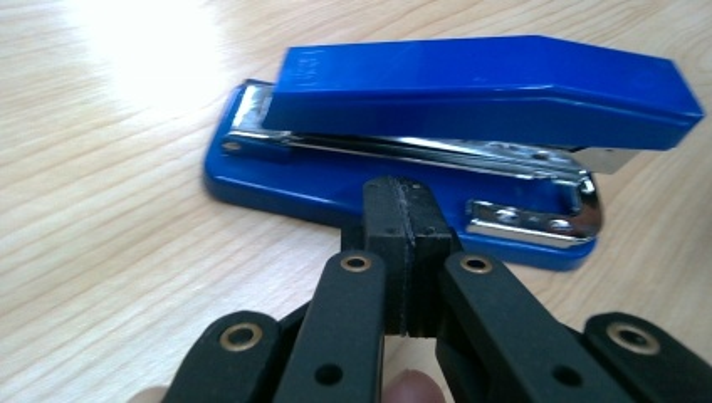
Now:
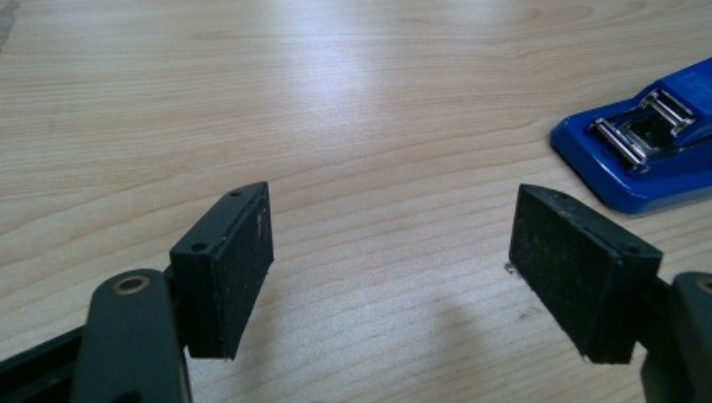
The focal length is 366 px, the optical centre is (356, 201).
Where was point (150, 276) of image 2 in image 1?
on the gripper
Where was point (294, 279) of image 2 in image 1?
out of view
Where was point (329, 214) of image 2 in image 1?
out of view
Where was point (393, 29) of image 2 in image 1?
out of view
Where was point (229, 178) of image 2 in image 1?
out of view
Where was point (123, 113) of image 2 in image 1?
out of view
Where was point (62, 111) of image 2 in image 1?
out of view
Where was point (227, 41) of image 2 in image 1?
out of view
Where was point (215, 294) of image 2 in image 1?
on the gripper
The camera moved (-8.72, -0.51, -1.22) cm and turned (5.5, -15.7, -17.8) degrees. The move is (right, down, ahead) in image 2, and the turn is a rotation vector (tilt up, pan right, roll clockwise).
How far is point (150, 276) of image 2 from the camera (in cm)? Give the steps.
Match in image 1: it moves with the camera, so can't triangulate
Estimated depth ≈ 6.4 cm
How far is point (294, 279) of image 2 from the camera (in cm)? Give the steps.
Match in image 1: out of view, so can't triangulate
Estimated depth ≈ 11.6 cm
